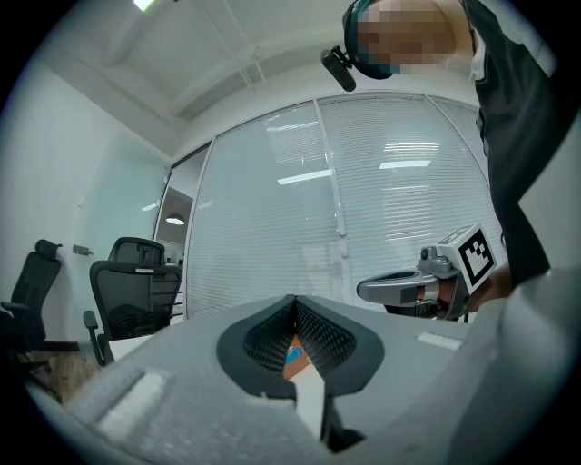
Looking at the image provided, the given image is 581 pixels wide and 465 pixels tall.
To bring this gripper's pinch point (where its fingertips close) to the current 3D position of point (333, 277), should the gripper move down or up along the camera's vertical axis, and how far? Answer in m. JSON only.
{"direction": "down", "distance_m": 0.171}

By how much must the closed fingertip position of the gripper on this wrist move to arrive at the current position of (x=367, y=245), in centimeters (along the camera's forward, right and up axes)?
(49.2, 35.3, -1.9)

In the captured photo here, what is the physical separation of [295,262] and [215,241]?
59.0 centimetres

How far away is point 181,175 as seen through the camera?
5.383 feet

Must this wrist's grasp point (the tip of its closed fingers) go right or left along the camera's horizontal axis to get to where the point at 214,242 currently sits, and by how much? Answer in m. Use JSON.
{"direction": "left", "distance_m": 0.542}

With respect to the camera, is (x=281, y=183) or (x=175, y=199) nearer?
(x=281, y=183)

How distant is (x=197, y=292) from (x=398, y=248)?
129.0cm

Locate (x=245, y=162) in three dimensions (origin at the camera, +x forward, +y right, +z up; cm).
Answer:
(97.3, -35.5, 53.2)

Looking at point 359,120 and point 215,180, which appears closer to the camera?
point 359,120

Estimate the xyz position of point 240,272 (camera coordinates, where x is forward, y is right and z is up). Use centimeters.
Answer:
(77.4, -30.6, -24.9)

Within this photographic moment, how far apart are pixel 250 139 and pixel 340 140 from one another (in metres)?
0.755

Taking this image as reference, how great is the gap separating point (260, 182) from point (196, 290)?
914 millimetres

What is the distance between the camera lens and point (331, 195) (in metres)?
0.709

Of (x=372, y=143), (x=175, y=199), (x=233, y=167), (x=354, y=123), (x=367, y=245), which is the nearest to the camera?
(x=367, y=245)

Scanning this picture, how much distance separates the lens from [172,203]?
1971 millimetres

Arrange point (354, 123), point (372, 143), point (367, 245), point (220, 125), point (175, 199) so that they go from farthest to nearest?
point (175, 199) > point (220, 125) > point (354, 123) > point (372, 143) > point (367, 245)

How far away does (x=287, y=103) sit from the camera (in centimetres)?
99.4

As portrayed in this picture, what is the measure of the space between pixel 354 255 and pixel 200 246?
103.5cm

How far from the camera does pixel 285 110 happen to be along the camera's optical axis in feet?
3.307

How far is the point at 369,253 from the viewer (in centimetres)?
59.0

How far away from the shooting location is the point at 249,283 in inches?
29.13

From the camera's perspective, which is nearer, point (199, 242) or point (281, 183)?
point (281, 183)

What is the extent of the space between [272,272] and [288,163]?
2.249ft

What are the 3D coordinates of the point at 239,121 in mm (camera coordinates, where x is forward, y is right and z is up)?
(1158, -543, 1143)

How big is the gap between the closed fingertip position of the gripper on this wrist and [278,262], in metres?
0.623

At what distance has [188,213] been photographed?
2.420 metres

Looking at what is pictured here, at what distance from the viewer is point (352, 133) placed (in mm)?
764
